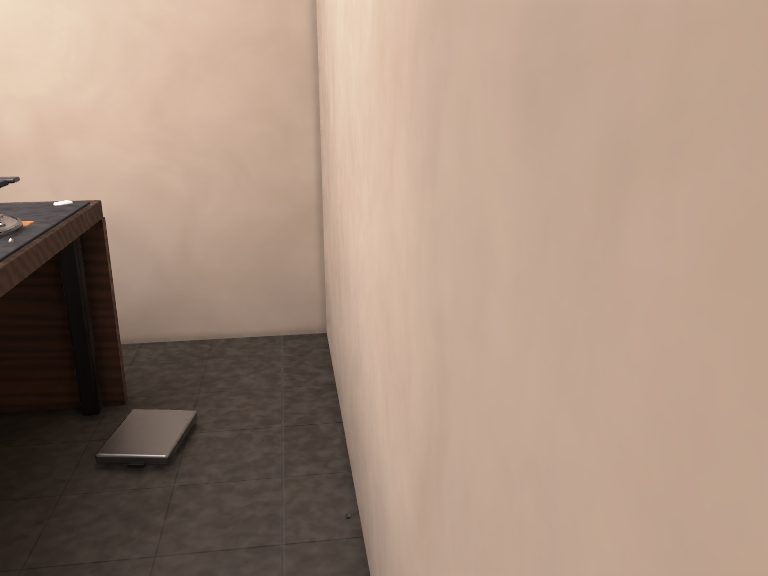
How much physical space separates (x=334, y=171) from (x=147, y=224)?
109.3 cm

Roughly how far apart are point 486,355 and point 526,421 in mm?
95

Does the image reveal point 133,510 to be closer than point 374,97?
No

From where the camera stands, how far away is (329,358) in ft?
9.179

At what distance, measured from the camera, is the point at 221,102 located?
273.8 centimetres

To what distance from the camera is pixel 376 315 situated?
48.51 inches

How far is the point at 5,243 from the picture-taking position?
1.578m

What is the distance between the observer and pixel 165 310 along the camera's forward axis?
2.947 meters

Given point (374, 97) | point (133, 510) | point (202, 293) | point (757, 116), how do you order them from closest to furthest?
1. point (757, 116)
2. point (374, 97)
3. point (133, 510)
4. point (202, 293)

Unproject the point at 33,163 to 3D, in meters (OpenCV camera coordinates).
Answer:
(-1.378, -0.490, 2.704)

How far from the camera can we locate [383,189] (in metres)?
1.068

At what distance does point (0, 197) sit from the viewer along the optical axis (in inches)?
107.20

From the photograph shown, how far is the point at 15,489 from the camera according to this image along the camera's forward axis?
191.2 cm

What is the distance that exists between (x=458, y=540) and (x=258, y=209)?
93.05 inches

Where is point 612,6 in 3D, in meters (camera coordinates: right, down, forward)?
(0.103, -0.127, 0.310)

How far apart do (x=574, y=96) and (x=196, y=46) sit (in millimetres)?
2593

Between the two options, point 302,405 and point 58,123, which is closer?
point 302,405

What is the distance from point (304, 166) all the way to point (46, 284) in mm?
1101

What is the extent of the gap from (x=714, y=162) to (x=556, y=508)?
0.241 m

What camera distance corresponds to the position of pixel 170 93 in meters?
2.702

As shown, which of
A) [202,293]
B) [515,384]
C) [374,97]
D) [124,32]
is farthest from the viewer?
[202,293]

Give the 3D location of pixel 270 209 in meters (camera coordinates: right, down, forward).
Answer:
(-0.477, -0.330, 2.887)

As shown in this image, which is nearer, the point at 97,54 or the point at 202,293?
the point at 97,54
